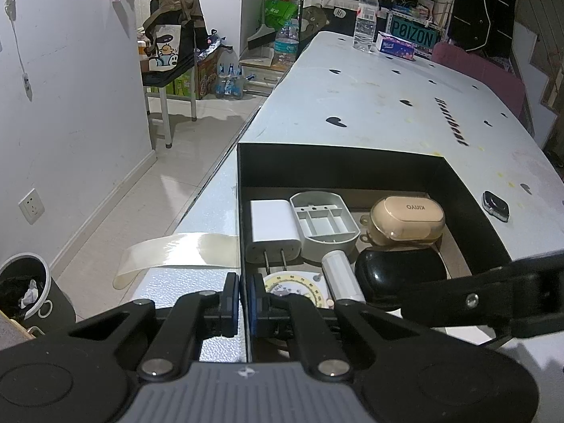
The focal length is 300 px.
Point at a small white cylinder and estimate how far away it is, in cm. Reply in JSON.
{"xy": [338, 271], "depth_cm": 19.9}
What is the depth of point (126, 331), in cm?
7.2
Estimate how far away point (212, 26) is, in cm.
187.8
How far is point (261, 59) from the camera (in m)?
2.026
